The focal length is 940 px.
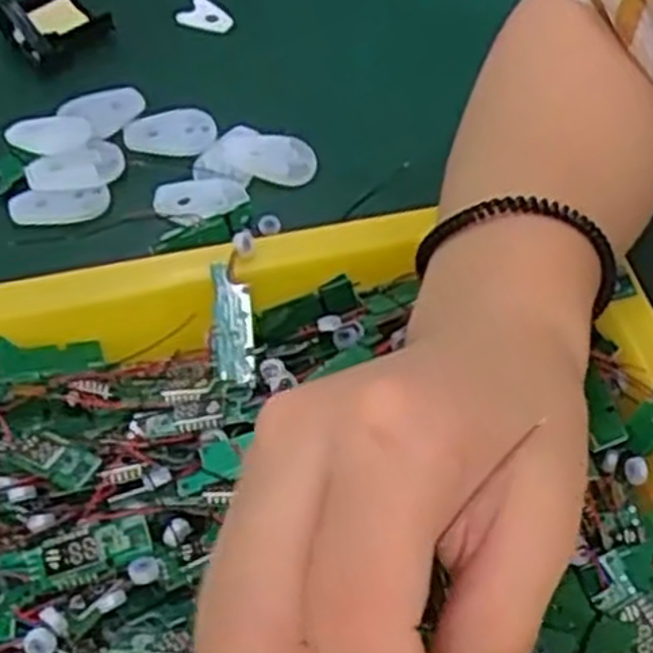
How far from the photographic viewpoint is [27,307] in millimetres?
305

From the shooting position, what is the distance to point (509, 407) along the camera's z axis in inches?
7.03

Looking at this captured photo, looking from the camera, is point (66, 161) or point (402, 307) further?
point (66, 161)

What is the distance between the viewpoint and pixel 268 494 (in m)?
0.160

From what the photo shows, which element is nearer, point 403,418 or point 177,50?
point 403,418

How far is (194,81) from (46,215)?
249 millimetres

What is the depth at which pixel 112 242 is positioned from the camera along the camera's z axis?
1.180 ft

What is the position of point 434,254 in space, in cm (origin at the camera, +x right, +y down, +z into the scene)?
(3.0, -2.0, 26.2)

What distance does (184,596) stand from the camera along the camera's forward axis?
0.256 m

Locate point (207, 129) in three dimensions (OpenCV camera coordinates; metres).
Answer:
(-0.047, -0.079, 0.388)

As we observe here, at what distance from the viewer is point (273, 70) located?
59.2 centimetres

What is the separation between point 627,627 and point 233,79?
0.437 metres

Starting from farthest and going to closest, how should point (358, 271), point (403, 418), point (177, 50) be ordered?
point (177, 50) → point (358, 271) → point (403, 418)

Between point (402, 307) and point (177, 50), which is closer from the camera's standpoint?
point (402, 307)

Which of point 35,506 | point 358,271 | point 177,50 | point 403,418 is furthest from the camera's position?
point 177,50

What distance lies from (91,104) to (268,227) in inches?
3.67

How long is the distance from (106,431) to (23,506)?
3.2cm

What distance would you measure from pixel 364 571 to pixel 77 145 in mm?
271

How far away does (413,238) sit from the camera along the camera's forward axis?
1.060 ft

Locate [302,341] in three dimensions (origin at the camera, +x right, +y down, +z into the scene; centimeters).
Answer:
(-0.8, 0.5, 30.8)

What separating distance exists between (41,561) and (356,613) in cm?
15.1

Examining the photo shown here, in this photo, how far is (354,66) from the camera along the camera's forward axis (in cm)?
62.0

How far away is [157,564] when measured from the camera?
0.844ft
